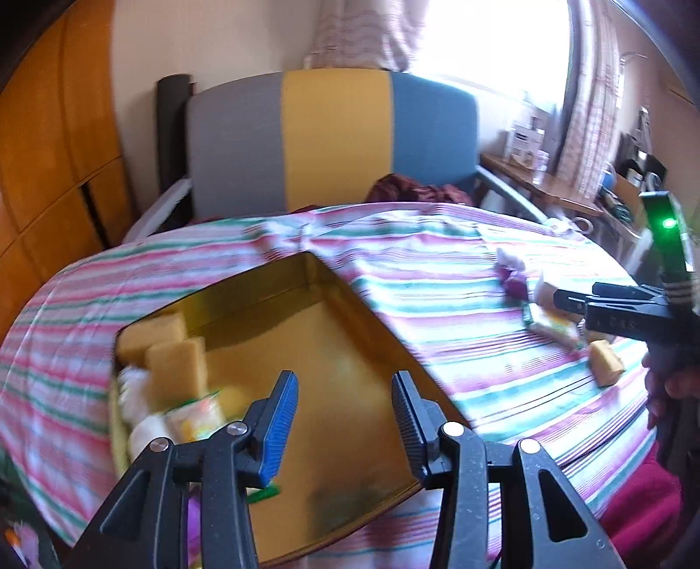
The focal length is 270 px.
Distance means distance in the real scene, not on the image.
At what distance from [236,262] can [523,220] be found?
677 millimetres

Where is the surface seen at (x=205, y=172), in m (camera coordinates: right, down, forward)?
(-0.516, -0.495, 0.817)

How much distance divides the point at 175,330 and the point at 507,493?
0.985 ft

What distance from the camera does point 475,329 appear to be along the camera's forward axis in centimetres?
31.5

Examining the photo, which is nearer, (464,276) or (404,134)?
(464,276)

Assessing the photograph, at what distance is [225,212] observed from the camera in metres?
0.912

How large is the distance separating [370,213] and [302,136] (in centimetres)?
51.4

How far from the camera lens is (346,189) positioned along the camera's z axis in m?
0.916

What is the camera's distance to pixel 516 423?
0.219m

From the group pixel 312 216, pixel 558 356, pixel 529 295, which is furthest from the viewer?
pixel 312 216

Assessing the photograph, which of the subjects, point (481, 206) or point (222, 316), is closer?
point (222, 316)

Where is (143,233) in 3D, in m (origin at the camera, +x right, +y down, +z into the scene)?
(-0.540, -0.195, 0.559)

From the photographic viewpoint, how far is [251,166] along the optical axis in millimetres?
829

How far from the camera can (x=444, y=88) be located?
2.359 feet

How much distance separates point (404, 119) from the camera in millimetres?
780

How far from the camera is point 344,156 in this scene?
84.4 cm

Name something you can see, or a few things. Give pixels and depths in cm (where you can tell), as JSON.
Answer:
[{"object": "snack packet", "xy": [554, 326], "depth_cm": 29.4}, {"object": "gold tray", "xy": [350, 350], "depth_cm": 28.5}, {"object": "loose yellow sponge", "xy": [606, 370]}, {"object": "cluttered side table", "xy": [547, 184], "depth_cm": 86.5}]

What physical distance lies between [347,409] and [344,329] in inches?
3.77
